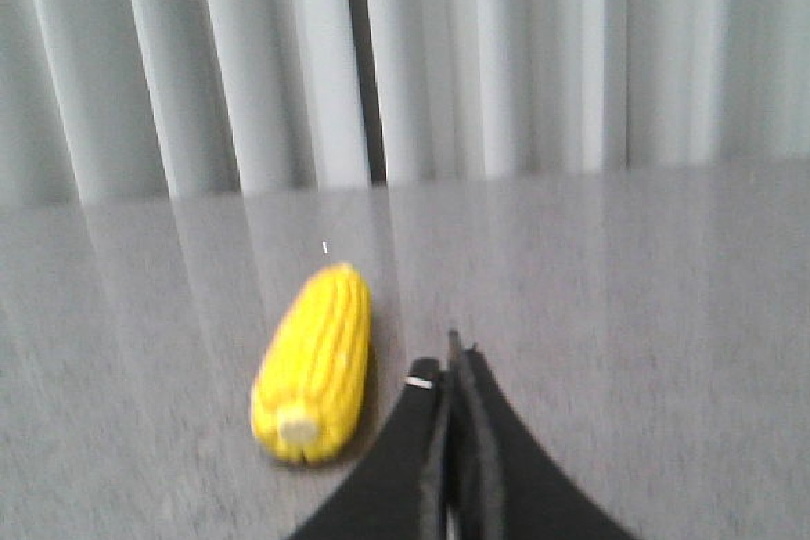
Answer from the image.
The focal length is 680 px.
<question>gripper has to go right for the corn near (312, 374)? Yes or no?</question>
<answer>no</answer>
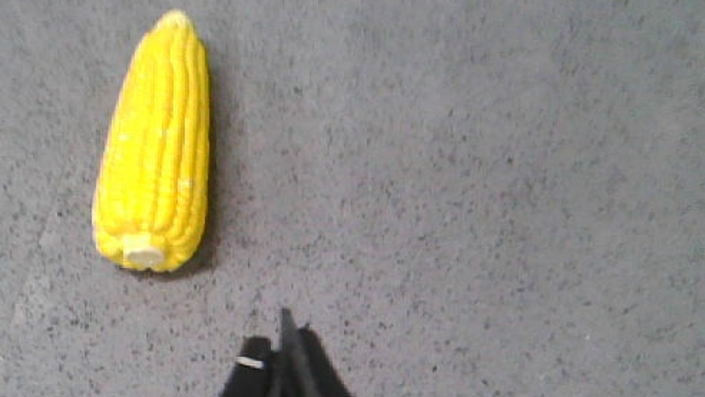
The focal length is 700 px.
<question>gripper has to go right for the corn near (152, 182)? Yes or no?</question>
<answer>no</answer>
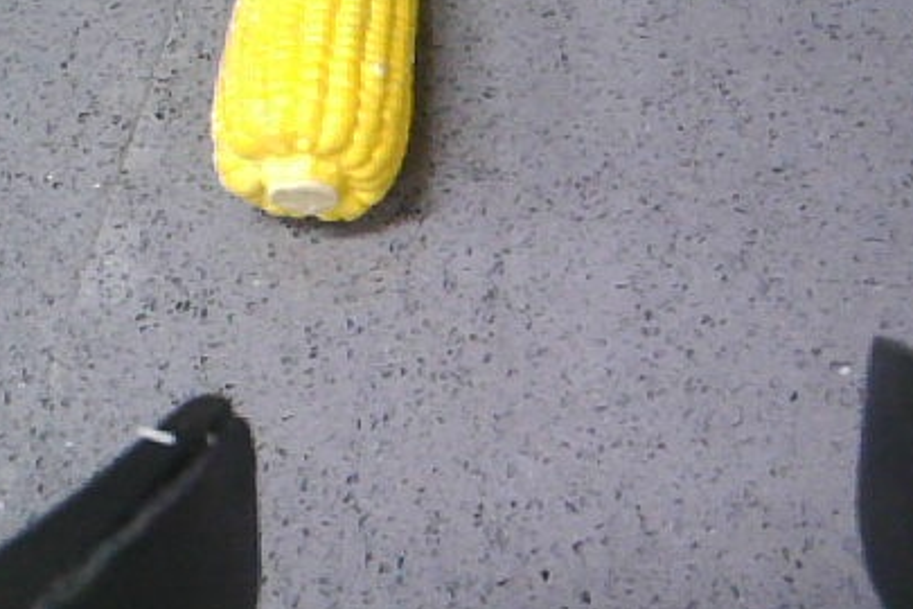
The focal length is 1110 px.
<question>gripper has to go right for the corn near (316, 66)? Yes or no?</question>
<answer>no</answer>
